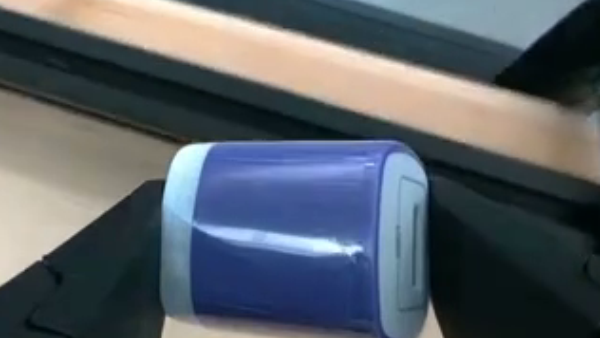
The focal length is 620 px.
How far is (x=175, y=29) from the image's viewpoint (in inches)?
7.04

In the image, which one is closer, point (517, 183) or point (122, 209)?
point (122, 209)

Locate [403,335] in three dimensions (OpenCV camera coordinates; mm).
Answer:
(14, 23, 91)

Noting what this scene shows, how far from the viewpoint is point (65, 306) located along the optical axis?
0.211 feet

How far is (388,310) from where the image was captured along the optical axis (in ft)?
0.29

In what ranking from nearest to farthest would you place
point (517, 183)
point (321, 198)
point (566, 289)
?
point (566, 289) < point (321, 198) < point (517, 183)

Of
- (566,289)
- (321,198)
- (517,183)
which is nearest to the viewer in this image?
(566,289)

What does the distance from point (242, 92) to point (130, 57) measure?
32 mm

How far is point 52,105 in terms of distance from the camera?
17.8 cm

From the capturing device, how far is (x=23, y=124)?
0.18 metres

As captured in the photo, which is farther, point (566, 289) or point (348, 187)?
point (348, 187)

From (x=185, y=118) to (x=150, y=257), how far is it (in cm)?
7.9

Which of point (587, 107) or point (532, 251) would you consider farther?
point (587, 107)

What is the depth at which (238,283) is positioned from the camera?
89 mm

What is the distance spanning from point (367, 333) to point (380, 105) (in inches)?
3.78

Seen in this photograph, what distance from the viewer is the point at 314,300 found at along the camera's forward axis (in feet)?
0.29

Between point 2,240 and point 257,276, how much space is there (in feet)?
0.37

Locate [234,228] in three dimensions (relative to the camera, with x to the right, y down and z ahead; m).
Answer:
(-0.010, 0.008, 0.089)

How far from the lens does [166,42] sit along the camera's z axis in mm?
178

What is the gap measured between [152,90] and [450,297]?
0.330ft

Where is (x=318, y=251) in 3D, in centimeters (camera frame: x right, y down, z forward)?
(0.2, 1.1, 8.7)

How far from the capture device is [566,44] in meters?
0.17
